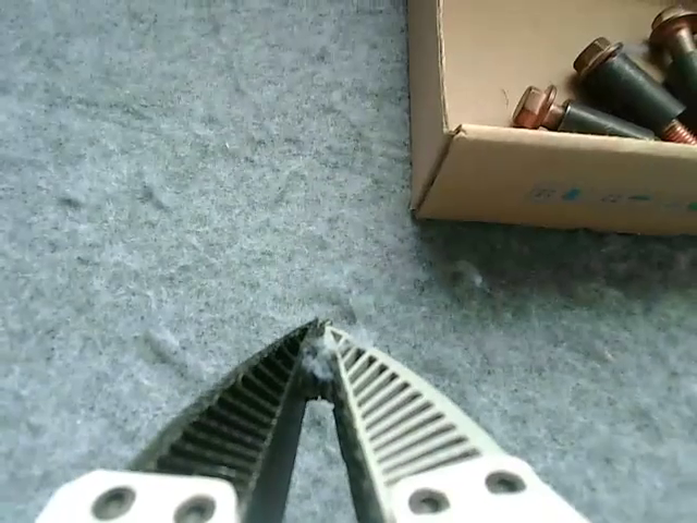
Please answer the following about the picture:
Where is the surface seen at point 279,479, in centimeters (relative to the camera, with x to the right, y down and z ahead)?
(-1.3, 4.2, 9.5)

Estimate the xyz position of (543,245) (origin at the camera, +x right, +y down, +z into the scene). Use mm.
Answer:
(72, -6, 182)

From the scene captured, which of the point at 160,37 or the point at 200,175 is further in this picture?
the point at 160,37

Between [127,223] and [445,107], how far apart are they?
118 mm

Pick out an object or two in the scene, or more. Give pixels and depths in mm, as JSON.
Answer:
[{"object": "carpet", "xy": [164, 162], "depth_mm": 188}]

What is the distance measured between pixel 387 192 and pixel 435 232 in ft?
0.079

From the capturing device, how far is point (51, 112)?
19.4 cm

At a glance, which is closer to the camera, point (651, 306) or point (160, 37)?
point (651, 306)

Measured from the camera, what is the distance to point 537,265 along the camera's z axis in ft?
0.588

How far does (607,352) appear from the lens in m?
0.169

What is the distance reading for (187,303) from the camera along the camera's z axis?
168 millimetres

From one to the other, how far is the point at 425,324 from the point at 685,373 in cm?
9.0

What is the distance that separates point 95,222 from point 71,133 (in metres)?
0.041

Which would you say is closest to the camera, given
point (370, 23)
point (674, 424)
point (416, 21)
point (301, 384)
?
point (301, 384)

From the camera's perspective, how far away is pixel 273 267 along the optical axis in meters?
0.174

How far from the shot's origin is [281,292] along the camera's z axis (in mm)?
171

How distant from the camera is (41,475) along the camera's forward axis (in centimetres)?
14.6

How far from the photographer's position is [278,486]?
94 millimetres
